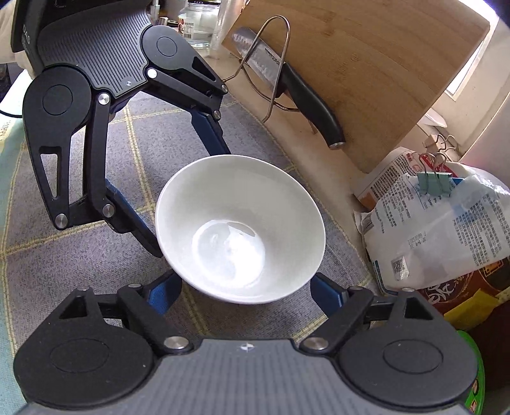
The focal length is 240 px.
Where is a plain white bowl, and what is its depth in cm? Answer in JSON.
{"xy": [239, 229], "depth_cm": 16.9}
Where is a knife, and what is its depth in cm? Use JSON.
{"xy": [264, 61], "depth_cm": 27.4}
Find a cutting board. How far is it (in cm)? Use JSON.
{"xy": [379, 61], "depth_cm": 17.4}
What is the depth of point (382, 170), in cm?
22.5
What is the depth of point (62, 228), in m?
0.092
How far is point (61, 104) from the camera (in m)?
0.084
